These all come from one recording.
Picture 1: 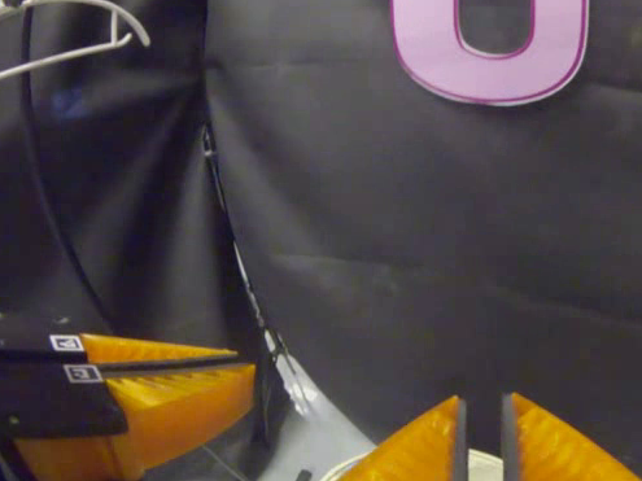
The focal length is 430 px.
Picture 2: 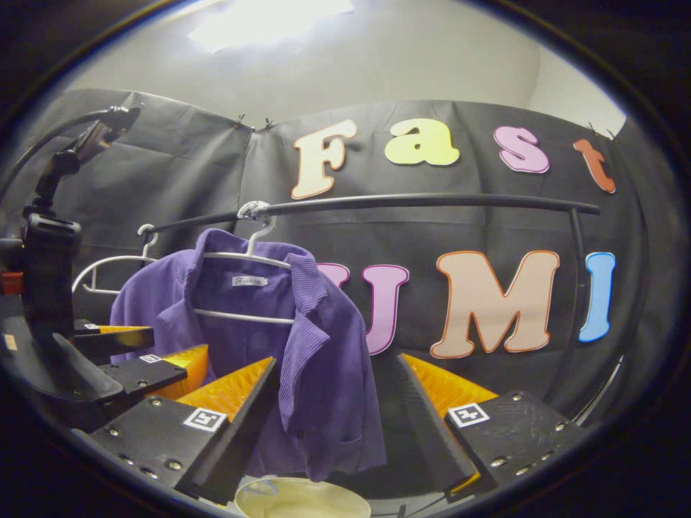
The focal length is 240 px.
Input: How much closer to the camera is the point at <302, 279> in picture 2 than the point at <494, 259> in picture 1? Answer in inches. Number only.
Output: 9.8
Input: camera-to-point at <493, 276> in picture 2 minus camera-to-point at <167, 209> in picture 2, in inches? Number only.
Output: -2.8
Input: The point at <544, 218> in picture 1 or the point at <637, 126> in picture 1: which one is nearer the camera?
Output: point at <637, 126> in picture 1
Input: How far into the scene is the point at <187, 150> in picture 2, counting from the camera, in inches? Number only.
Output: 23.8
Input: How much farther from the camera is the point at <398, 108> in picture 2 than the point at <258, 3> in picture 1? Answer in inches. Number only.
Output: 3.9
